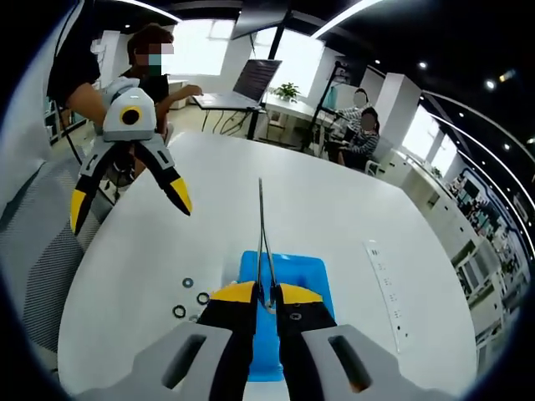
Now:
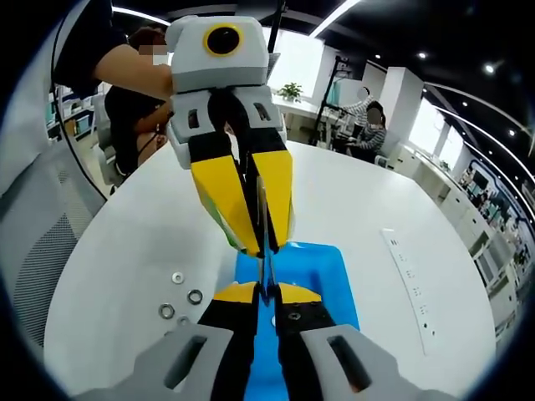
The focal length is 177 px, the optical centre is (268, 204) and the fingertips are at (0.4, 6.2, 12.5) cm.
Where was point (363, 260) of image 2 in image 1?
[343, 268]
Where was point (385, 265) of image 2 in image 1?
[365, 273]
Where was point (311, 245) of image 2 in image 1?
[298, 257]
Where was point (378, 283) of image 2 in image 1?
[356, 289]
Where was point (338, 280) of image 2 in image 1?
[320, 286]
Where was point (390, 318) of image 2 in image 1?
[365, 320]
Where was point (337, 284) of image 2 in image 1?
[319, 290]
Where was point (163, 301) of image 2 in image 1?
[175, 302]
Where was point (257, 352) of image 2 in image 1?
[256, 352]
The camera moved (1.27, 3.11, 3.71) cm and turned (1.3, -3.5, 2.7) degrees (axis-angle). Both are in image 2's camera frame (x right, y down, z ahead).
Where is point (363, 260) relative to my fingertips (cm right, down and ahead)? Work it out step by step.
Match in image 1: (343, 268)
Lens distortion: too large to triangulate
Depth by eye: about 25.9 cm
Right of the camera: about 16.2 cm
Down from the camera: about 9.6 cm
From the fingertips = (right, down, depth) - fingertips = (16.2, 9.6, 25.9) - (0.4, 6.2, 12.5) = (15.8, 3.4, 13.4) cm
Would closing now pinch that exact spot? no
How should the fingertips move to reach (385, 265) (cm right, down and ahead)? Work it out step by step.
Match in image 1: (365, 273)
Lens distortion: too large to triangulate
Depth by eye: about 25.5 cm
Right of the camera: about 21.3 cm
Down from the camera: about 11.1 cm
From the fingertips = (right, down, depth) - fingertips = (21.3, 11.1, 25.5) - (0.4, 6.2, 12.5) = (20.9, 4.9, 13.0) cm
Would closing now pinch that exact spot? no
